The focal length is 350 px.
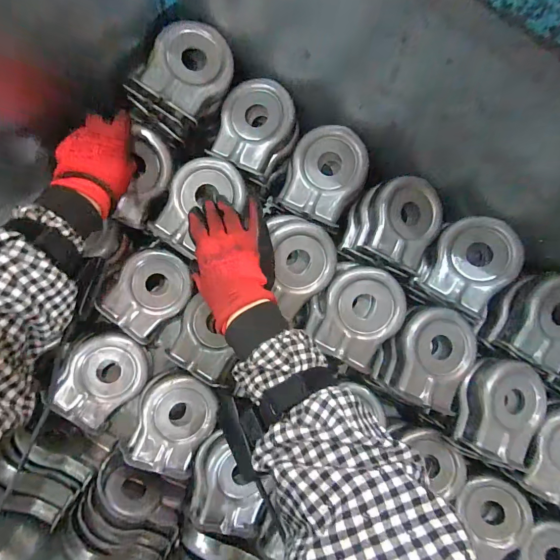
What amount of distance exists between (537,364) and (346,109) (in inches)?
15.81

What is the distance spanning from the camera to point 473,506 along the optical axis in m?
0.520

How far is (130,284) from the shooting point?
459 millimetres

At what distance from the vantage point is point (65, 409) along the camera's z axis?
16.86 inches

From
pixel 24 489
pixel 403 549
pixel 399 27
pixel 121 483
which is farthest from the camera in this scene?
pixel 121 483

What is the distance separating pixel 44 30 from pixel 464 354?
1.906 ft

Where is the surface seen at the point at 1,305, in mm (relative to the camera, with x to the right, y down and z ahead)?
(-202, 18, 237)

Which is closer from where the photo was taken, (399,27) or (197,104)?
(399,27)

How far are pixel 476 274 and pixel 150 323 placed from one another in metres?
0.435

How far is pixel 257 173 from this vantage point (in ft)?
1.508

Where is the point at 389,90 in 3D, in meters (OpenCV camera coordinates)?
(0.117, -0.206, 0.378)

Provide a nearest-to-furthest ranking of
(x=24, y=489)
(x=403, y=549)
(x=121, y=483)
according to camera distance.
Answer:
1. (x=403, y=549)
2. (x=24, y=489)
3. (x=121, y=483)

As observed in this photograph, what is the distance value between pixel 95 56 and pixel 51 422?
471mm

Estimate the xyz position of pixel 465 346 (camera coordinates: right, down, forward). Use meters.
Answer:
(0.230, 0.082, 0.450)

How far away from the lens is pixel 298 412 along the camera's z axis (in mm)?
270

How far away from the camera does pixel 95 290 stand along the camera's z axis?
1.611 feet

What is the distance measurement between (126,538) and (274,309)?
13.28 inches

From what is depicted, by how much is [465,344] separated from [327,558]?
329mm

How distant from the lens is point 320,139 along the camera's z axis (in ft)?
1.484

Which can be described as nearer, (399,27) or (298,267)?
(399,27)

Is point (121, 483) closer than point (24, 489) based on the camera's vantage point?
No

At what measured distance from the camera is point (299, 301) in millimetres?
444

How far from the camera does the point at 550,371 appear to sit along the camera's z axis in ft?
1.555
